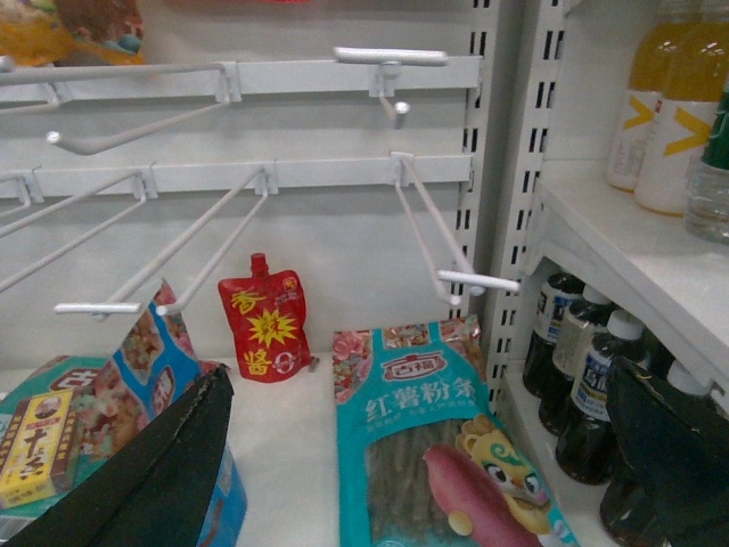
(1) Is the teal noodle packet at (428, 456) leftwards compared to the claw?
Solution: no
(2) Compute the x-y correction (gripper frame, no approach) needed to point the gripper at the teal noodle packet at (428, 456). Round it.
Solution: The in-plane displacement from the gripper axis to the teal noodle packet at (428, 456) amounts to 4 centimeters to the right and 29 centimeters down.
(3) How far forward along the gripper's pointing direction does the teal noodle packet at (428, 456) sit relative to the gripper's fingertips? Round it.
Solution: The gripper's remaining advance to be level with the teal noodle packet at (428, 456) is 21 centimeters.
